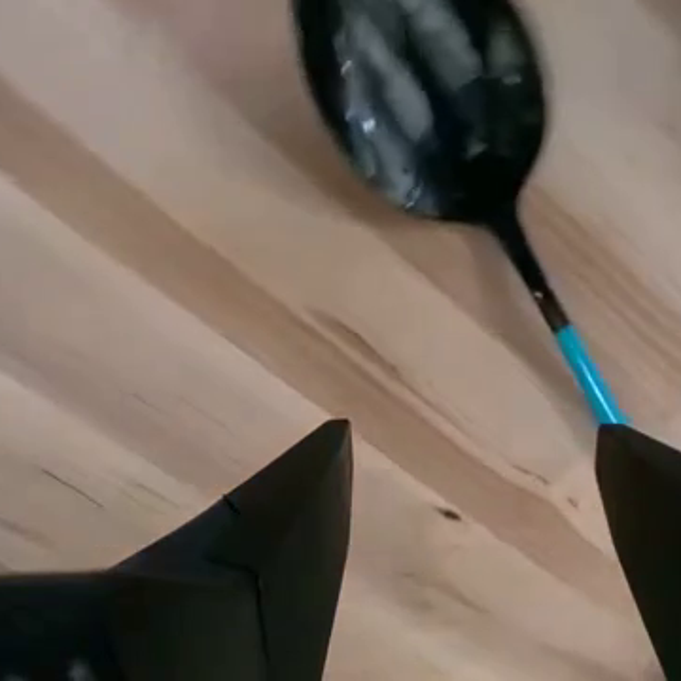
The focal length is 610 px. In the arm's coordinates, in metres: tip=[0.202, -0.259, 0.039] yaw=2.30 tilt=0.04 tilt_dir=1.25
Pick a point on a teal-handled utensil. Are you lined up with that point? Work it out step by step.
Teal-handled utensil: pixel (419, 65)
Going straight down, the gripper lands at: (473, 347)
Error right in the picture ≈ -0.013 m
Error up in the picture ≈ 0.062 m
Picture right, in the arm's axes = (cos(yaw), sin(yaw)) = (cos(2.30), sin(2.30)) = (-0.666, 0.746)
Picture up, in the arm's axes = (-sin(yaw), cos(yaw)) = (-0.746, -0.666)
Move = error right * picture right + error up * picture up = -0.013 * (-0.666, 0.746) + 0.062 * (-0.746, -0.666) = (-0.038, -0.051) m
New position = tip + move = (0.202, -0.259) + (-0.038, -0.051) = (0.164, -0.310) m
Distance to move = sqrt((-0.038)^2 + (-0.051)^2) = 0.064 m
Lined up (within 0.02 m)? 0.064 >= 0.02, so no
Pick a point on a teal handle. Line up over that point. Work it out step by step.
Teal handle: pixel (596, 390)
Going straight down, the gripper lands at: (473, 347)
Error right in the picture ≈ 0.032 m
Error up in the picture ≈ -0.011 m
Picture right, in the arm's axes = (cos(yaw), sin(yaw)) = (cos(2.30), sin(2.30)) = (-0.666, 0.746)
Picture up, in the arm's axes = (-sin(yaw), cos(yaw)) = (-0.746, -0.666)
Move = error right * picture right + error up * picture up = 0.032 * (-0.666, 0.746) + (-0.011) * (-0.746, -0.666) = (-0.013, 0.031) m
New position = tip + move = (0.202, -0.259) + (-0.013, 0.031) = (0.189, -0.228) m
Distance to move = sqrt((-0.013)^2 + 0.031^2) = 0.034 m
Lined up before the move (within 0.02 m)? 0.034 >= 0.02, so no
